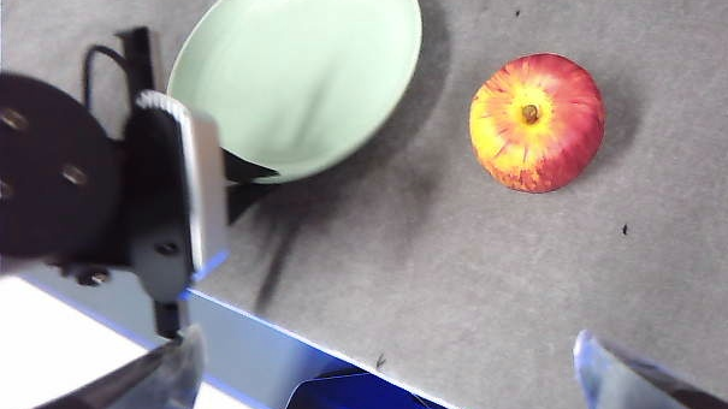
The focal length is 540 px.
(1) If the wrist turned the camera toward the apple, would it be turning left or right?
A. left B. right
Solution: B
(2) Camera's-eye view: which sideways move, right or left, would risk hitting the apple?
A. left B. right
Solution: B
